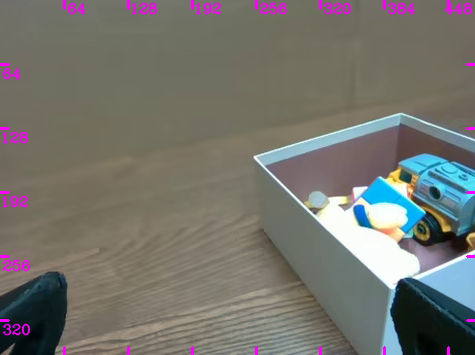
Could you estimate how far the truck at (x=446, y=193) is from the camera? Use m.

approx. 0.288 m

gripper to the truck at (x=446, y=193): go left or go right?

right

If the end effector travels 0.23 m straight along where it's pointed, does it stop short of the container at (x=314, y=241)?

no

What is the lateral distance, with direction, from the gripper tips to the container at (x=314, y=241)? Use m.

0.062 m right

